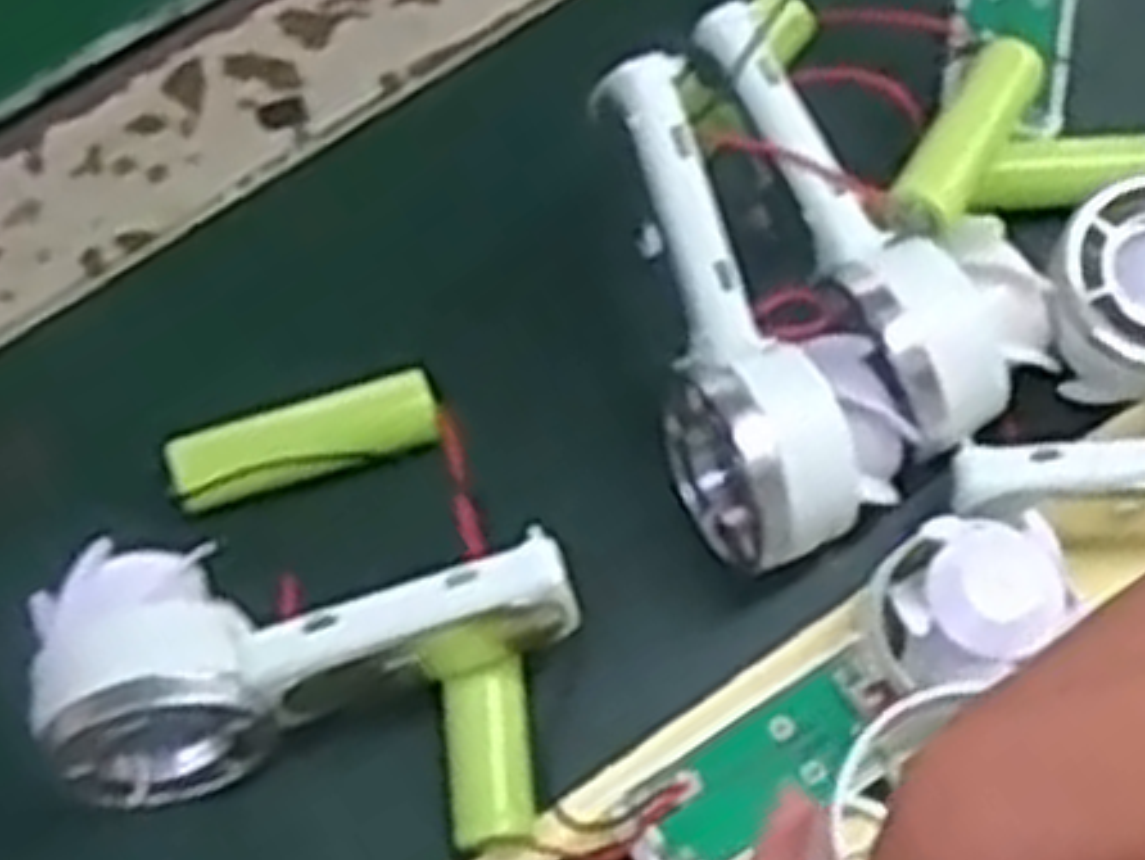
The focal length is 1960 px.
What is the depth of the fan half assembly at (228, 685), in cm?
34.8
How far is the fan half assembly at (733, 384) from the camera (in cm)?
36.1
